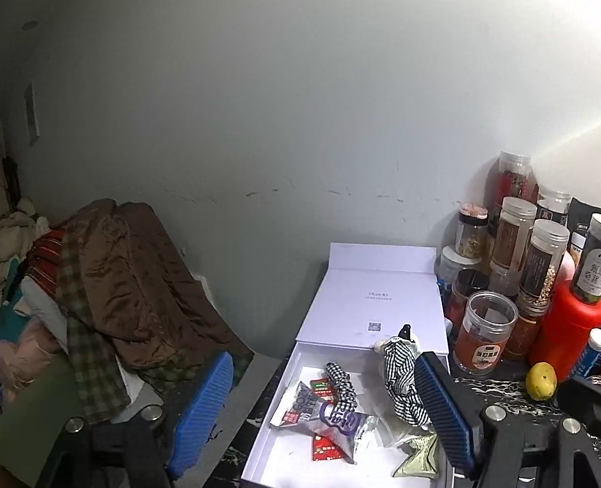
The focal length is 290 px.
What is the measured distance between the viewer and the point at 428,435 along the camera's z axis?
273 millimetres

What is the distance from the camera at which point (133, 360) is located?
0.603m

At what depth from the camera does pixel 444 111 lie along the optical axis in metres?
0.440

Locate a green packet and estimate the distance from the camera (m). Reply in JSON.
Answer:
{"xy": [419, 460], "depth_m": 0.254}

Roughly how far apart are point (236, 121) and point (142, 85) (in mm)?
371

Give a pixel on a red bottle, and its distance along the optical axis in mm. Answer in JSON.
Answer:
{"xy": [564, 334], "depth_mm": 277}

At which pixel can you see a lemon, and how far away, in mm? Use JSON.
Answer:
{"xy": [541, 380], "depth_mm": 277}

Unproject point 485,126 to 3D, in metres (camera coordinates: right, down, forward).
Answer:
(0.322, -0.222, 0.417)

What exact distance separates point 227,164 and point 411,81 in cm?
45.3

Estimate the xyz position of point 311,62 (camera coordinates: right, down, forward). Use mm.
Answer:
(16, -359, 496)

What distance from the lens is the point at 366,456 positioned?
0.926ft

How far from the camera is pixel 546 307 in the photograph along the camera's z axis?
31.8cm

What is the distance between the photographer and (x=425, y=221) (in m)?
0.546

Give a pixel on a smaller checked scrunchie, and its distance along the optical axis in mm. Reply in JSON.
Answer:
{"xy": [340, 379], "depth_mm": 365}

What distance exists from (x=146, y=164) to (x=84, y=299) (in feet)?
1.475

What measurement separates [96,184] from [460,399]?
50.46 inches

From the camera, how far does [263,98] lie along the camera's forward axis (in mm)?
569

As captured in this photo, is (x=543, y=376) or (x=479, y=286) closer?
(x=543, y=376)

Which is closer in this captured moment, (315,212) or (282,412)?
(282,412)

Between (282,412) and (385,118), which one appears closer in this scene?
(282,412)

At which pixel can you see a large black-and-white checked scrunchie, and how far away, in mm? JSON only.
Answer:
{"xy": [400, 376], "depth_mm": 302}

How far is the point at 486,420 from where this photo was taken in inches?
2.34
